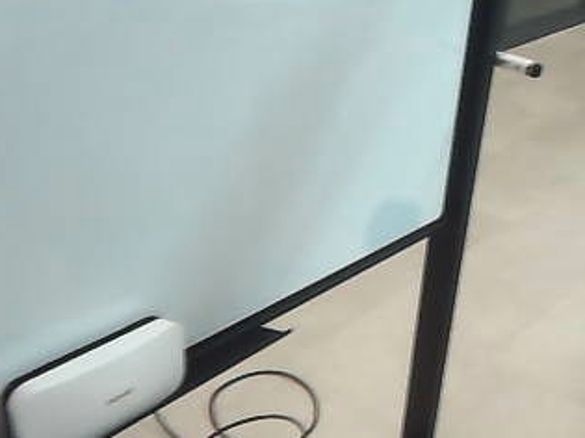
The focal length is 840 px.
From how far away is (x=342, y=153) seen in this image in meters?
0.744

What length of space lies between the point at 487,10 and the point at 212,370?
0.431m

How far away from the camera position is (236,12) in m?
0.598

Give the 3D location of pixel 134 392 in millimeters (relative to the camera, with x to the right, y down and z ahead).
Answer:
(-111, 123, 608)

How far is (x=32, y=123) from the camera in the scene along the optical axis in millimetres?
516

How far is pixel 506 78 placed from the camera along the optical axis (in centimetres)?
369.1

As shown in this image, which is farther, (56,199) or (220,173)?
(220,173)

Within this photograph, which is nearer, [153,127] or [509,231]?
[153,127]

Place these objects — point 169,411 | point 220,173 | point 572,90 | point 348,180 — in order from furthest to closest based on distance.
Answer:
point 572,90 → point 169,411 → point 348,180 → point 220,173

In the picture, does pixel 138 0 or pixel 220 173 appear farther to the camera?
pixel 220 173

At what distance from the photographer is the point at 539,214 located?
2.510m

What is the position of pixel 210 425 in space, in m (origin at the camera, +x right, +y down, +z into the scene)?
(-0.155, 0.397, 1.625)

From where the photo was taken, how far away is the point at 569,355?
6.055 feet

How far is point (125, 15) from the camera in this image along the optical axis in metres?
0.535

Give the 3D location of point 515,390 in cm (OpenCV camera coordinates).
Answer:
(47.0, 36.4, 173.0)

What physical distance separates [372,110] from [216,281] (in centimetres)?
21.0

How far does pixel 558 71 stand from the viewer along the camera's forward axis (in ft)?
12.530

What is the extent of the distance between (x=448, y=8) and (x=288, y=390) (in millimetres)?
1096

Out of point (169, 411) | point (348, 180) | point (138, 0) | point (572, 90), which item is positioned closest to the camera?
point (138, 0)

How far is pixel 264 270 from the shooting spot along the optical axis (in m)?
0.721

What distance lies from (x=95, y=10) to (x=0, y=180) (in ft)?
0.373

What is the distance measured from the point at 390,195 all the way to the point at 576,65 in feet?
11.236

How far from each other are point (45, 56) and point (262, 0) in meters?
0.170
